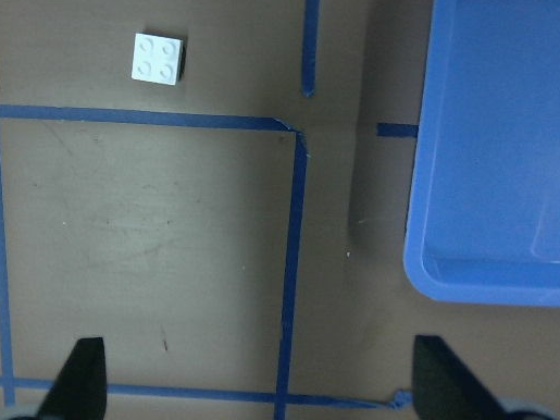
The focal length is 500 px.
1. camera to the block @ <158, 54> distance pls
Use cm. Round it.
36 cm
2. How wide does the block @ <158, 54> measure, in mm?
35 mm
